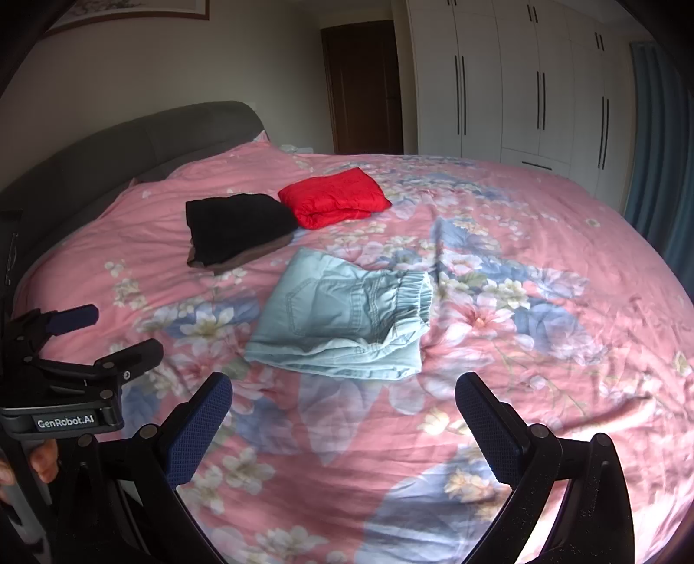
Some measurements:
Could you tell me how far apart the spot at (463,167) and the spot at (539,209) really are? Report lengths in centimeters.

56.9 cm

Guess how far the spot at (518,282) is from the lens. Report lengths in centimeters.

40.3 cm

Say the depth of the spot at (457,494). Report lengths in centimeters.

18.6 cm

